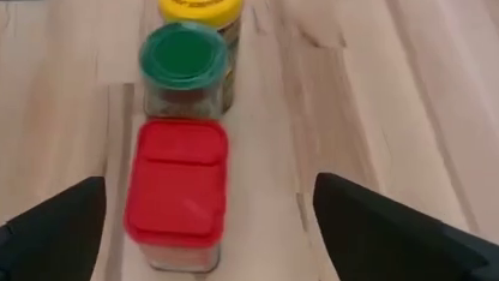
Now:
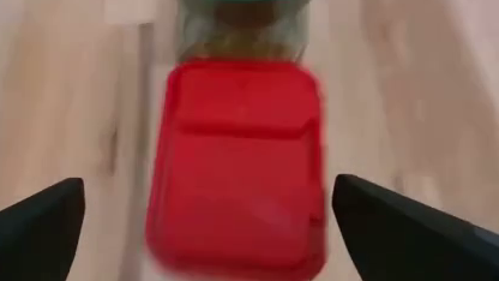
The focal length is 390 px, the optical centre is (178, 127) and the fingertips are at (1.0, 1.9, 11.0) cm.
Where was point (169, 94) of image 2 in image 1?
[139, 139]
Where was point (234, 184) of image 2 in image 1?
[175, 192]
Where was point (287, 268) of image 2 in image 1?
[202, 236]
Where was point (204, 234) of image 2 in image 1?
[157, 219]
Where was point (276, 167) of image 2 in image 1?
[199, 182]
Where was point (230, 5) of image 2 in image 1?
[172, 92]
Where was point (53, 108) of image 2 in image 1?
[59, 144]
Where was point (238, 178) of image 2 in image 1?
[177, 188]
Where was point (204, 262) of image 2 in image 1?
[156, 233]
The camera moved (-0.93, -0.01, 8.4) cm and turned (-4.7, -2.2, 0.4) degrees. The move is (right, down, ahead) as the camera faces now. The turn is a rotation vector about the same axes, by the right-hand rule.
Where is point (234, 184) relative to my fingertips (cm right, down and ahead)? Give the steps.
In image 1: (175, 192)
Lens distortion: small
With the camera's turn undone = (175, 192) rotated by (4.7, 2.2, -0.4) degrees = (190, 159)
Parallax in x = 190 - 234 = -44 px
Pixels from centre = 190 - 178 = 12 px
Depth = (focal length * move right - pixels from centre * move ahead) / parallax = (390 * (-0.93) - 12 * 8.4) / (-44) = (-362.7 - 100.8) / (-44) = -463.5 / (-44) = 10.5 cm
Right of the camera = (x - centre x) * depth / focal length = (234 - 178) * 10.5 / 390 = 1.5 cm
Down from the camera = (y - centre y) * depth / focal length = (184 - 127) * 10.5 / 390 = 1.5 cm
From the fingertips = (right, down, depth) - fingertips = (1.5, 1.5, 10.5) - (1.0, 1.9, 11.0) = (0.5, -0.4, -0.5) cm
Would closing now pinch that exact spot? yes
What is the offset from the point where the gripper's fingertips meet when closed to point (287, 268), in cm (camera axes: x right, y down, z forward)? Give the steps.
In image 1: (202, 236)
Lens distortion: small
With the camera's turn undone = (202, 236) rotated by (4.7, 2.2, -0.4) degrees = (217, 202)
Parallax in x = 217 - 287 = -70 px
Pixels from centre = 217 - 178 = 39 px
Depth = (focal length * move right - pixels from centre * move ahead) / parallax = (390 * (-0.93) - 39 * 8.4) / (-70) = (-362.7 - 327.6) / (-70) = -690.3 / (-70) = 9.9 cm
Right of the camera = (x - centre x) * depth / focal length = (287 - 178) * 9.9 / 390 = 2.8 cm
Down from the camera = (y - centre y) * depth / focal length = (268 - 127) * 9.9 / 390 = 3.6 cm
From the fingertips = (right, down, depth) - fingertips = (2.8, 3.6, 9.9) - (1.0, 1.9, 11.0) = (1.8, 1.7, -1.1) cm
Would closing now pinch that exact spot? maybe
